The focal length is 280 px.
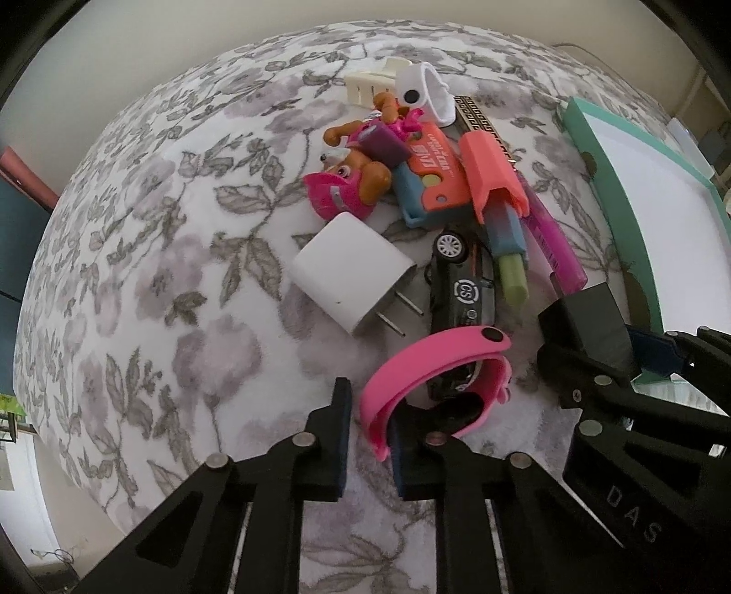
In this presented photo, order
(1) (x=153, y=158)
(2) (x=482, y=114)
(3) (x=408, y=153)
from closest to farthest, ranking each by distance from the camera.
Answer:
(3) (x=408, y=153)
(2) (x=482, y=114)
(1) (x=153, y=158)

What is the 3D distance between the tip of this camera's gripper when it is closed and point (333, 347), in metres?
0.024

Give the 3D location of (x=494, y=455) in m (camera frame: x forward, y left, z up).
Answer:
(0.112, -0.062, -0.068)

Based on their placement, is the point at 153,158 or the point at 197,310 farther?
the point at 153,158

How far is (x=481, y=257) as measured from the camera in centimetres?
11.0

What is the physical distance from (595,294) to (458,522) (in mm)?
120

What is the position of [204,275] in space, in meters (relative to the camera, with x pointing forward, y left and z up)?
(0.156, 0.101, 0.024)

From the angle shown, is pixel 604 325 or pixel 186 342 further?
pixel 186 342

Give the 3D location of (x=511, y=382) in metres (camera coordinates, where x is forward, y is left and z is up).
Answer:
(0.121, -0.072, -0.034)

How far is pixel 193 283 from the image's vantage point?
15.6 centimetres

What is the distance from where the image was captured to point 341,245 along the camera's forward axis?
0.396ft

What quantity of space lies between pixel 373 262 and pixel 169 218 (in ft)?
0.593

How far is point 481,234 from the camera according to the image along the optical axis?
114 millimetres

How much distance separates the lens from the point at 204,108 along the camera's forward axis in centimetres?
23.0

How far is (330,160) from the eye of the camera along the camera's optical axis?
0.125 m

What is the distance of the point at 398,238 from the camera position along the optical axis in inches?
5.81

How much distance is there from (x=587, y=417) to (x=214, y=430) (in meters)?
0.169

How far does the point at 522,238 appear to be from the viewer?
4.06 inches

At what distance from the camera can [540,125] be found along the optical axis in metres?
0.164

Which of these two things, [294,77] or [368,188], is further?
[294,77]

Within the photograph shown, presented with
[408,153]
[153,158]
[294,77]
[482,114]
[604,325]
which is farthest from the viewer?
[153,158]

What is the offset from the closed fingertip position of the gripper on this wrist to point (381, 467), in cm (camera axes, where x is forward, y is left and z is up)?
(-1.3, -0.8, -3.7)

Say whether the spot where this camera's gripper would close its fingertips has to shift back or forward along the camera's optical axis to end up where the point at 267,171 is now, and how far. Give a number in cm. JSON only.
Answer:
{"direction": "forward", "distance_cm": 4.4}

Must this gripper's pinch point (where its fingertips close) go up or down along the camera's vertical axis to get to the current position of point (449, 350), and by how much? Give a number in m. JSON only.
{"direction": "up", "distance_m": 0.023}

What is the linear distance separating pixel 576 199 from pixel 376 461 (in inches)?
8.18

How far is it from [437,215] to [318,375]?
9.9cm

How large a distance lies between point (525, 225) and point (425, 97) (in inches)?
3.78
